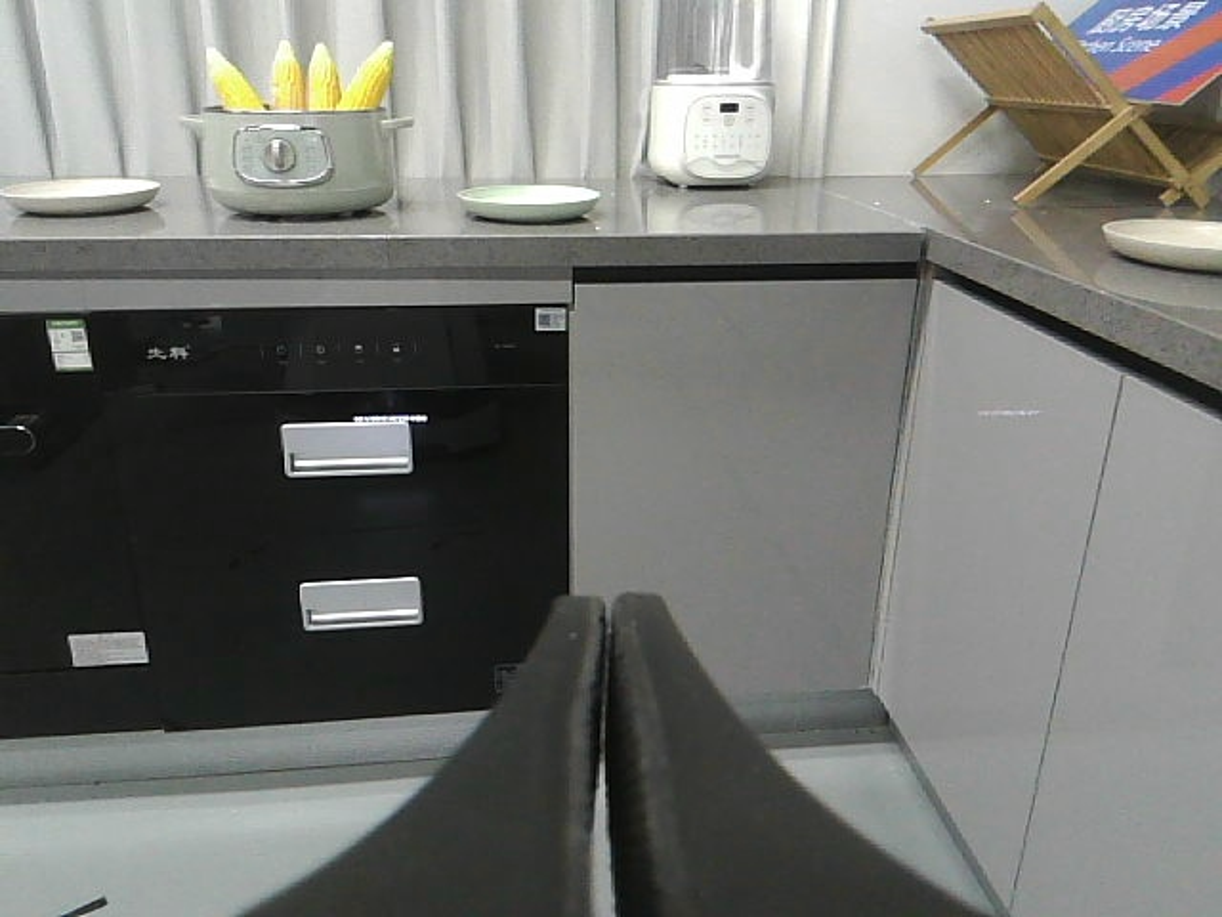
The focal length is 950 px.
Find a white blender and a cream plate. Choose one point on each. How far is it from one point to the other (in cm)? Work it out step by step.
White blender: at (711, 96), depth ≈ 155.7 cm
Cream plate: at (1173, 243), depth ≈ 95.2 cm
Offset in the image plane ≈ 53.4 cm
Depth offset = 155.7 − 95.2 = 60.5 cm
Total distance = √(offset in the image plane² + depth offset²) = √(53.4² + 60.5²) = 80.7 cm
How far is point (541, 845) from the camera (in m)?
0.066
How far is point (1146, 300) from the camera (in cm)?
84.6
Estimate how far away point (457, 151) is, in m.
1.743
